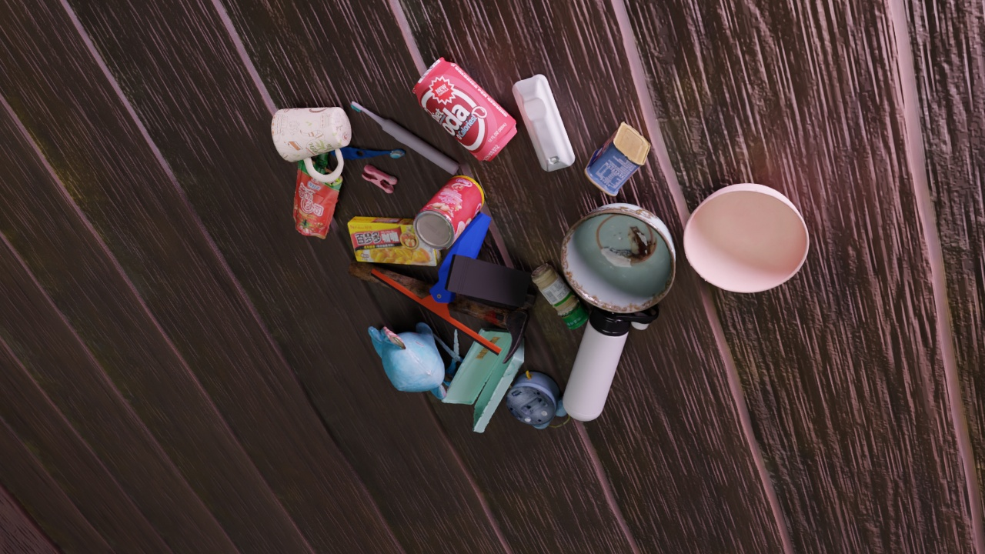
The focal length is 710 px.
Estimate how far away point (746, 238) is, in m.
0.891
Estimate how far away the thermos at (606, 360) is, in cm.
112.9
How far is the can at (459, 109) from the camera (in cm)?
97.5
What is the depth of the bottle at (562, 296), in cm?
110.6
